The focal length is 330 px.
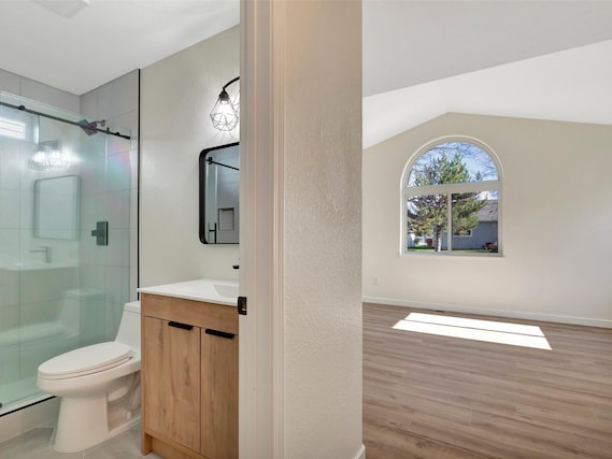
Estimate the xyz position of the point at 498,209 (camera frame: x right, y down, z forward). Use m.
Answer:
(2.77, -0.29, 4.87)

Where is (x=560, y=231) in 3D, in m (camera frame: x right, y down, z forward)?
(3.29, 0.03, 4.40)

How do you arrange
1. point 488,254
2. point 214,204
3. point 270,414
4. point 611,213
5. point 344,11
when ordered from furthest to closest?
point 488,254
point 611,213
point 214,204
point 344,11
point 270,414

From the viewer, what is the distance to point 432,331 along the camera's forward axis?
12.9 ft

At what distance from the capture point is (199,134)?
219 centimetres

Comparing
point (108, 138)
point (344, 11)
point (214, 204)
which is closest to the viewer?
point (344, 11)

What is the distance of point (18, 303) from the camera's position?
2173 millimetres

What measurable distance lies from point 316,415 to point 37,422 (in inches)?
75.2

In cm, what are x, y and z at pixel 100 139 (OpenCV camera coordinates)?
(-161, -71, 250)

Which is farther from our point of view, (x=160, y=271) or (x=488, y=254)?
(x=488, y=254)

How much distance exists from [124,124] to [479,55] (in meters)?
2.69

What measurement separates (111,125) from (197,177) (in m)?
1.11

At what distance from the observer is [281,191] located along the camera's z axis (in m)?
1.01

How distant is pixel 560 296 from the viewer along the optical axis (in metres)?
4.39

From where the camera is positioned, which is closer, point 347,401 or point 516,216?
point 347,401

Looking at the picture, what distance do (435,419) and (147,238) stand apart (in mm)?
2324

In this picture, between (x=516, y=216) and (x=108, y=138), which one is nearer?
(x=108, y=138)

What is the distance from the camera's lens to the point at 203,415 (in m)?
1.46

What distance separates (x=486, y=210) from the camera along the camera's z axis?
4962 mm

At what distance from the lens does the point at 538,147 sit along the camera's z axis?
4.52 metres

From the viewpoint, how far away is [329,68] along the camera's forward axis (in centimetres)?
132

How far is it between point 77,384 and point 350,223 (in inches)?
63.0

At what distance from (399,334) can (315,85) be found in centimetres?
328
